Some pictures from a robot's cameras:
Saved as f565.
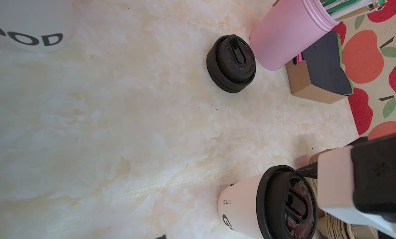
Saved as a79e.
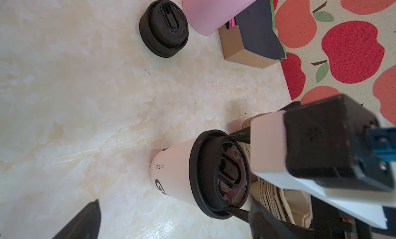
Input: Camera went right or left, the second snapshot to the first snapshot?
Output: Left.
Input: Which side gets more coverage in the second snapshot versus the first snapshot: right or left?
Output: Right.
